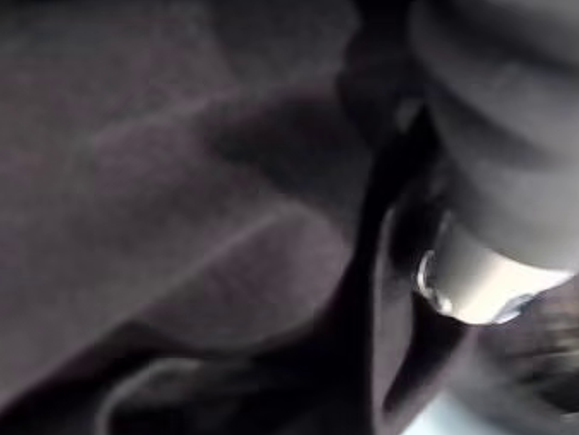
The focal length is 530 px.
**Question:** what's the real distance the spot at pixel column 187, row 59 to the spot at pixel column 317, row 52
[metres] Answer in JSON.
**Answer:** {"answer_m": 0.020}

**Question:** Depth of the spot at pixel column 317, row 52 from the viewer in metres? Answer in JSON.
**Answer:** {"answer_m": 0.083}

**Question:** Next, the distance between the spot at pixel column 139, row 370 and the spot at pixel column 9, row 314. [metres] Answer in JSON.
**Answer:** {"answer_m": 0.020}

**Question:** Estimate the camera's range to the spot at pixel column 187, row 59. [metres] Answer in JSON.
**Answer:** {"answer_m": 0.079}

